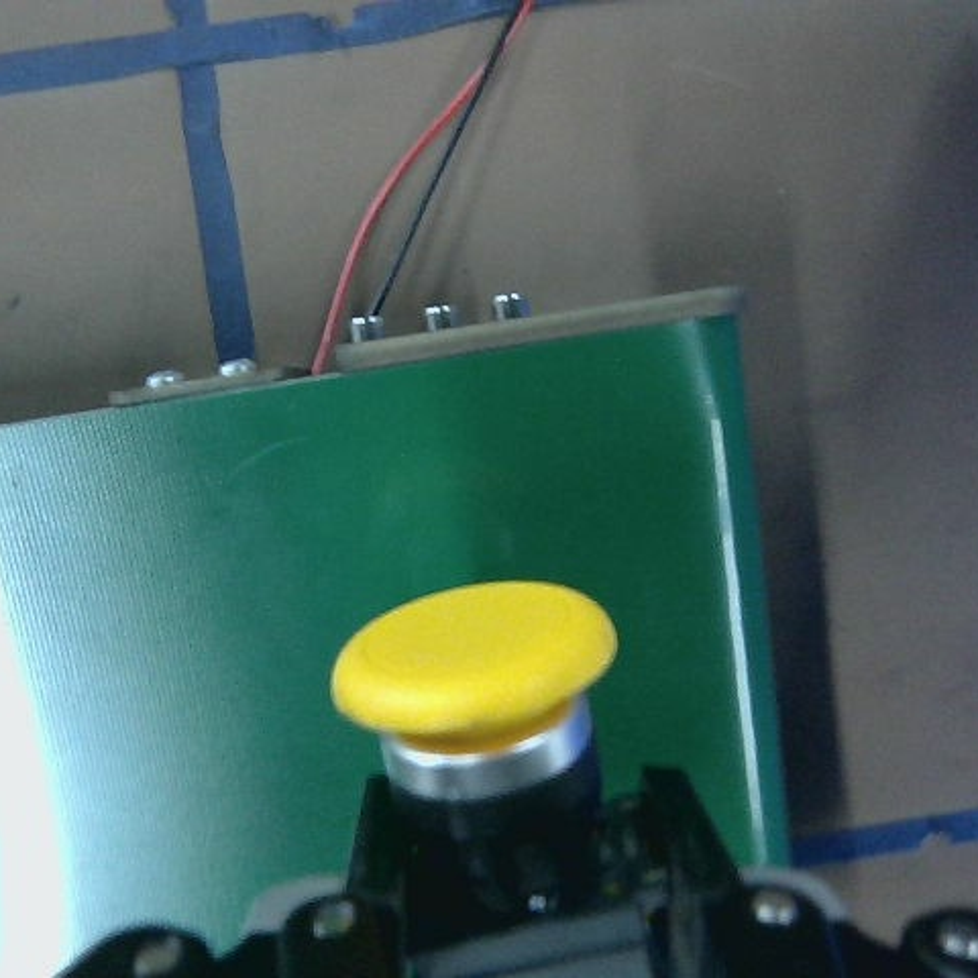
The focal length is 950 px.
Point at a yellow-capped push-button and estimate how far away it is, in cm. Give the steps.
Pixel: (465, 671)
Edge pixels: (334, 686), (615, 651)
Size in pixels = √((615 − 334)² + (686 − 651)²) = 283 px
True size ≈ 4.6 cm
Depth = focal length × true size ÷ size in pixels = 950 × 4.6 ÷ 283 = 15.4 cm
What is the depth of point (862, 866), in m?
0.28
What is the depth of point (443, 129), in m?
0.24
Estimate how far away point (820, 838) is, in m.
0.28
